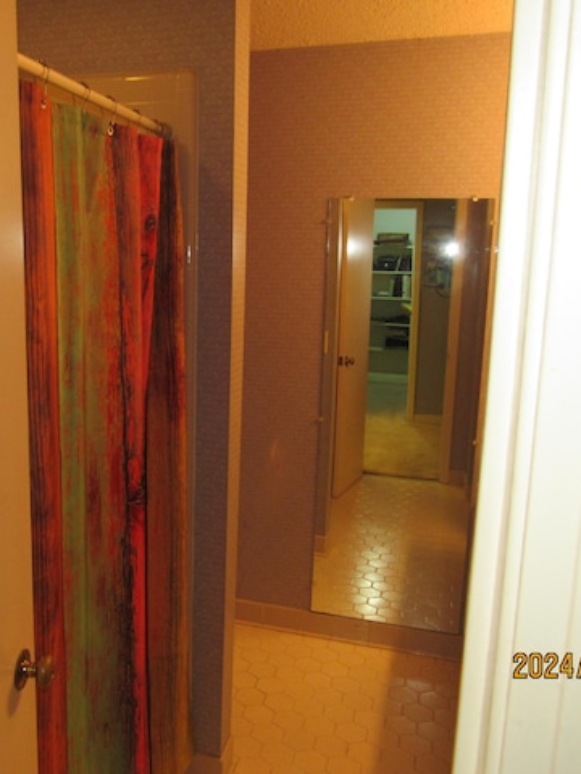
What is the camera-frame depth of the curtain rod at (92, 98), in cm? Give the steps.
Edge pixels: (16, 59), (164, 133)
Real size across the view ≈ 35.3 cm
Size in the image = √((164 − 16)² + (133 − 59)²) = 165 px
Focal length ≈ 620 px
Depth = focal length × real size / size in the image = 620 × 35.3 / 165 = 132.6 cm
